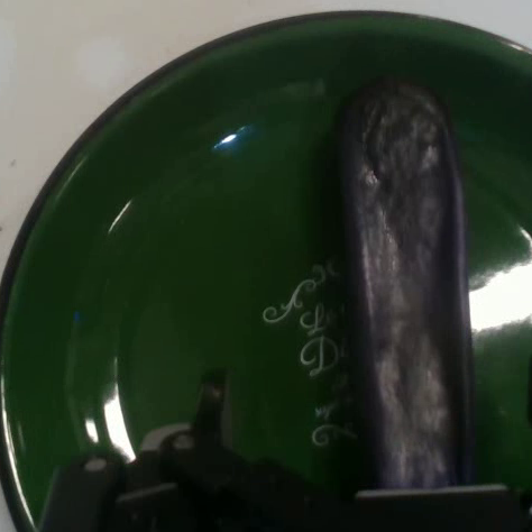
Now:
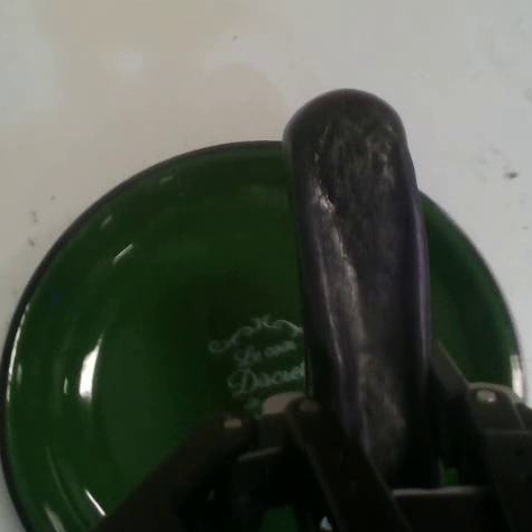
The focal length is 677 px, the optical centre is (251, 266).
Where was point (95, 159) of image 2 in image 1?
[58, 100]
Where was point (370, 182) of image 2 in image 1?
moved
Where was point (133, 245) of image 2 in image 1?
[132, 203]
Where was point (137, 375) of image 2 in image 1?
[177, 374]
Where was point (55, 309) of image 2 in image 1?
[48, 310]
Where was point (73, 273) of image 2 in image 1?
[61, 257]
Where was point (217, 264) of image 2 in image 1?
[249, 205]
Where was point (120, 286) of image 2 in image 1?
[128, 261]
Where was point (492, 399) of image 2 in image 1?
on the gripper
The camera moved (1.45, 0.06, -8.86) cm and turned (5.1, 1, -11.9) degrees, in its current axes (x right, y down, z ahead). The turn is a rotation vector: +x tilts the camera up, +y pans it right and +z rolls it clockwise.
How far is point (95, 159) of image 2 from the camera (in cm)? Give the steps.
Same point in image 1: (58, 100)
Lens distortion: small
Corrected for the turn = (58, 100) rotated by (-5.1, -1, 11.9) degrees = (81, 125)
Shift in y = 125 - 159 = -34 px
Pixels from centre = 125 - 266 = -141 px
Depth = (focal length * move down - pixels from centre * move ahead) / shift = (677 * 0.06 - (-141) * (-8.86)) / (-34) = (40.62 - 1249.26) / (-34) = -1208.64 / (-34) = 35.5 cm
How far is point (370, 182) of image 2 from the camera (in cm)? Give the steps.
Same point in image 1: it moved, so can't triangulate
Depth by eye: about 17.0 cm
